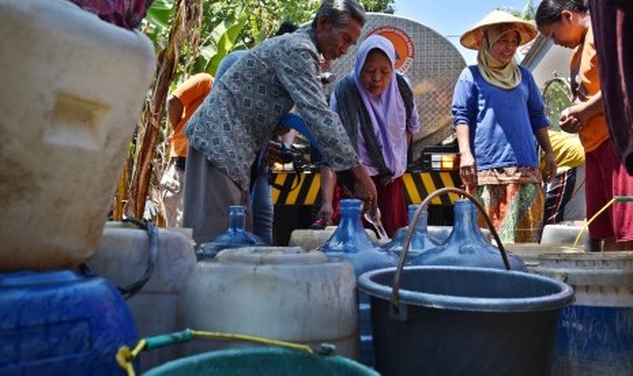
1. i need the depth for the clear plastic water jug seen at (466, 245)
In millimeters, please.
2323
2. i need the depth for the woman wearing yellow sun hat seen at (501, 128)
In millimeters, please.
3965
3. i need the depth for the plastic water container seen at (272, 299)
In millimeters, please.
1949
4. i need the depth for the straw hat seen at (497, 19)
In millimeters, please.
4037
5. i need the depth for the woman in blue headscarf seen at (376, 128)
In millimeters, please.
4097
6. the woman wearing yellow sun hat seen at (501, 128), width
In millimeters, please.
417
